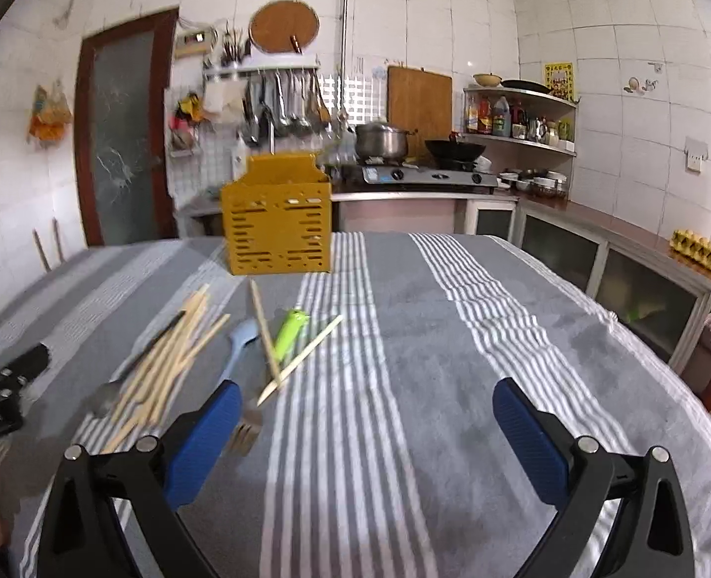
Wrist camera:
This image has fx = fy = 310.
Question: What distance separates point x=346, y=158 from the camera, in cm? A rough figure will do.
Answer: 154 cm

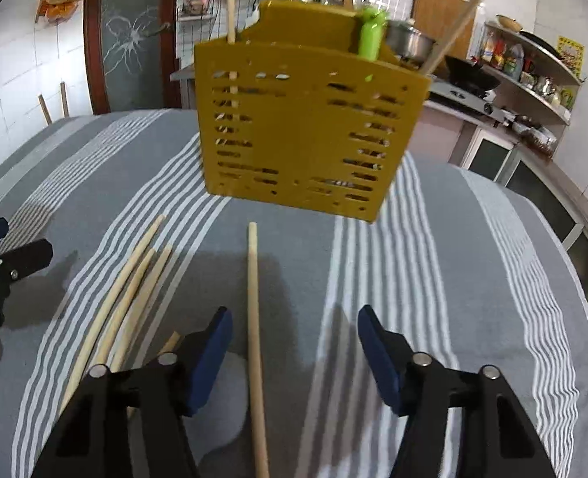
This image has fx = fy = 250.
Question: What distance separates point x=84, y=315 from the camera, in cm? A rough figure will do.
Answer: 12 cm

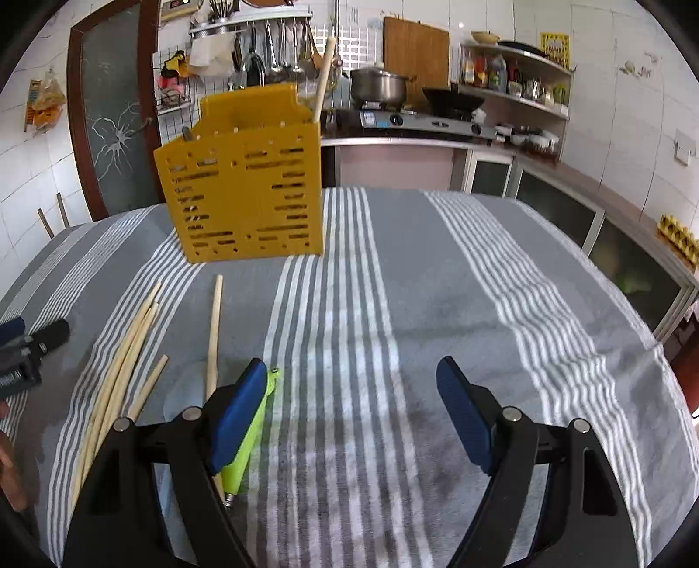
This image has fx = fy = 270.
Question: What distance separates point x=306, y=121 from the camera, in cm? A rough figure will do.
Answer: 24 cm

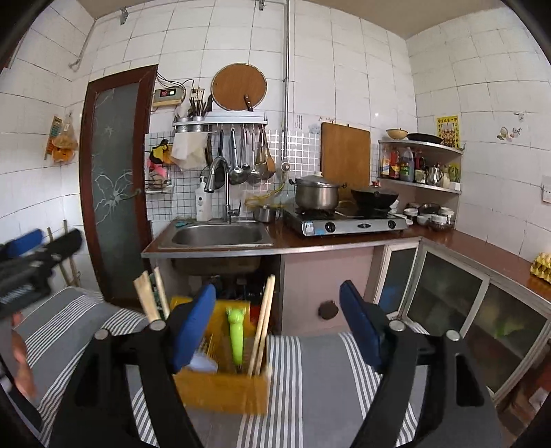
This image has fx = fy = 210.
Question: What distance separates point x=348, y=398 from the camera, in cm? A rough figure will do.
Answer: 24 cm

